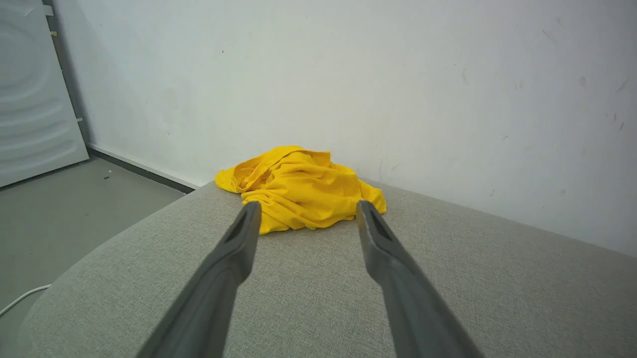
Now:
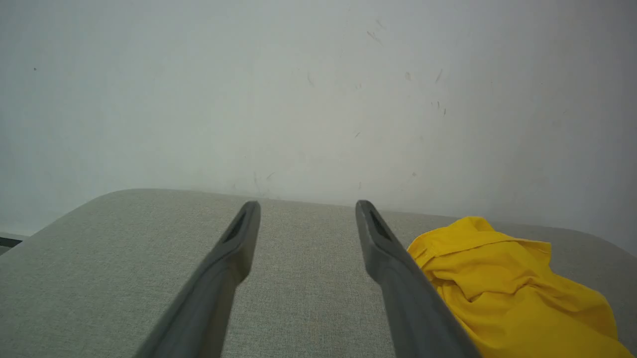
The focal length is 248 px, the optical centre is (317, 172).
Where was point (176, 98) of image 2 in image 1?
[327, 85]
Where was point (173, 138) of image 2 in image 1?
[317, 120]
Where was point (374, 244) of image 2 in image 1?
on the gripper
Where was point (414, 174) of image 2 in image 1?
[563, 192]
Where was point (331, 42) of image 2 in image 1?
[495, 39]
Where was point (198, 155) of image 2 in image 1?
[334, 137]
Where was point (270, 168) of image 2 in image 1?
[398, 159]
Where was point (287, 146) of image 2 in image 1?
[421, 140]
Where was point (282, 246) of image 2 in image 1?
[425, 232]
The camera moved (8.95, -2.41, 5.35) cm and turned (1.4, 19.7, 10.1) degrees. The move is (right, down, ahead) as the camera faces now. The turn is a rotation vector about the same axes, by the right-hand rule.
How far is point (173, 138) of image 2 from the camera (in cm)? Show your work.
Match in image 1: (317, 120)
Lens distortion: small
Without the rotation = (317, 120) rotated by (-1.4, -19.7, -10.1) degrees = (219, 132)
Disparity in x = 219 − 173 = 46 px
Pixels from centre = 219 − 317 = -98 px
Depth = (focal length × move right − pixels from centre × move ahead) / disparity = (248 × 8.95 − (-98) × 5.35) / 46 = (2219.6 − (-524.3)) / 46 = 2743.9 / 46 = 59.6 cm
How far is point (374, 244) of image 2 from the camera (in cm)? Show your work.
Match in image 1: it moves with the camera, so can't triangulate
Depth ≈ 8.0 cm
